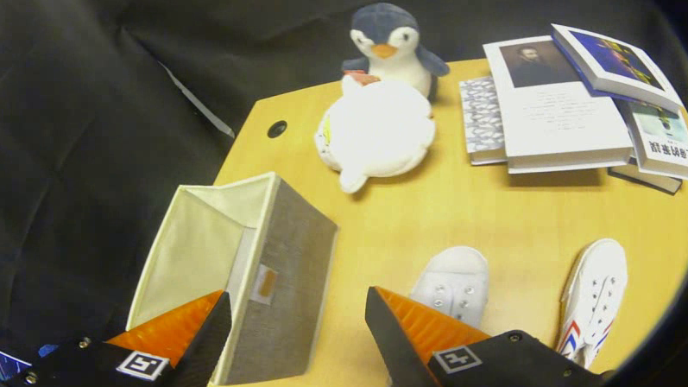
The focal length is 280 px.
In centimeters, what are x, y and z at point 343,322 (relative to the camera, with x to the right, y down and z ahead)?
(0.6, 19.4, 32.9)

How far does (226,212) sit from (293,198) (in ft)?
0.485

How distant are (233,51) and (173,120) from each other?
391 millimetres

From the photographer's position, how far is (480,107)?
1.273 ft

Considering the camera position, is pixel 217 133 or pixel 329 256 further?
pixel 217 133

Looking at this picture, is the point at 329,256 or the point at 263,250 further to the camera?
the point at 329,256

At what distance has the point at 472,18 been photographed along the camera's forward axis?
1.333 ft

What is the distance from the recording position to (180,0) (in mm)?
446

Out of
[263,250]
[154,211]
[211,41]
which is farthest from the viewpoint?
[154,211]

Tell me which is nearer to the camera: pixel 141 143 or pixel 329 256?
pixel 329 256

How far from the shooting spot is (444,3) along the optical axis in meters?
0.395

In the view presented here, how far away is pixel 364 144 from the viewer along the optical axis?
0.373m

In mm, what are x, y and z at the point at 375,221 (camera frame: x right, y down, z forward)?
(48, 47, 407)

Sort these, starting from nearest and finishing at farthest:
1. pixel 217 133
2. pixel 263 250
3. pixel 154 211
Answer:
1. pixel 263 250
2. pixel 154 211
3. pixel 217 133

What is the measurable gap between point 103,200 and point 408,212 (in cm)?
86.3

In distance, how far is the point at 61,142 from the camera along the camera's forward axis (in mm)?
469

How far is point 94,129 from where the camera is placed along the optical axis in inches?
22.19

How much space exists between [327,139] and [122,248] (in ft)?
2.670

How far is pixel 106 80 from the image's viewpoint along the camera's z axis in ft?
1.823

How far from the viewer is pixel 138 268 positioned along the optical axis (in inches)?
28.86

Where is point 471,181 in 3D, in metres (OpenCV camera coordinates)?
(0.193, -0.016, 0.386)

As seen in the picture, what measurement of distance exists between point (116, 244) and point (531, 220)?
1062 millimetres

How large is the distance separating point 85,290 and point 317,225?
86.8cm
